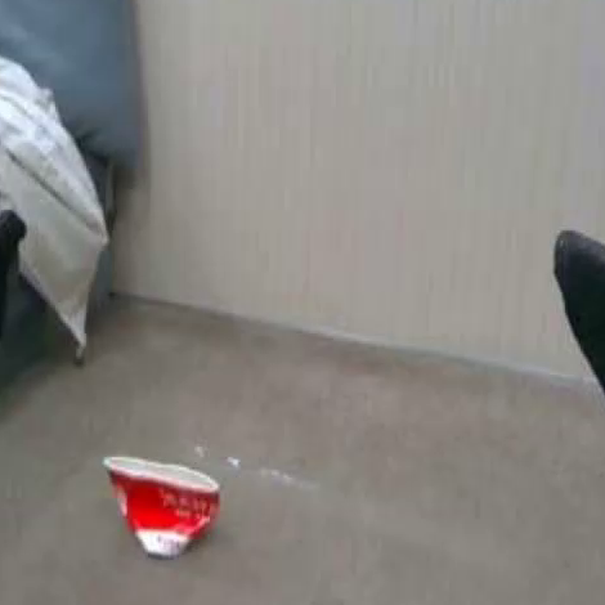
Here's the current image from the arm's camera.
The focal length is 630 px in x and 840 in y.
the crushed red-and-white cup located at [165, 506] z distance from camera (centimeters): 82.3
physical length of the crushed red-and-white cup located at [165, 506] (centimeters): 13.1
